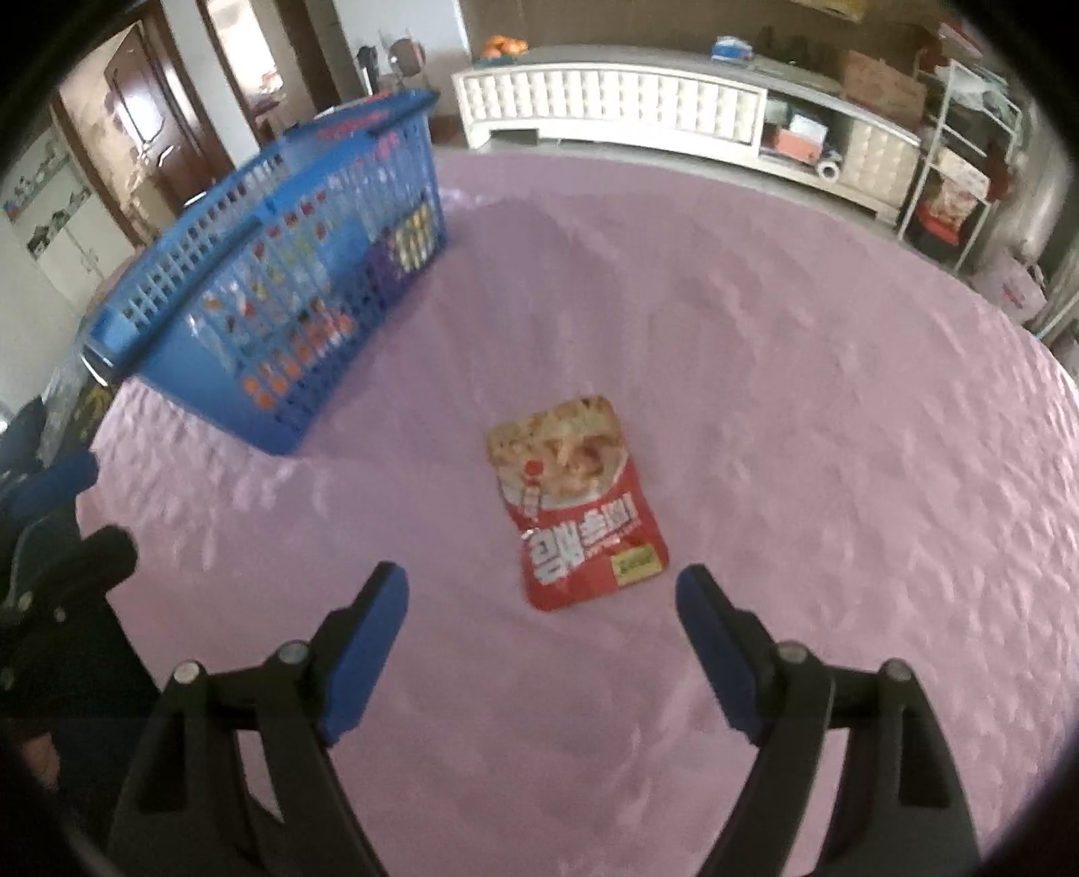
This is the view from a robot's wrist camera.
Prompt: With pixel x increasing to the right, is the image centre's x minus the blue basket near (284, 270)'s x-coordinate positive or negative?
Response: positive

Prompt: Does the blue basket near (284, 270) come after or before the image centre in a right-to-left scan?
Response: after

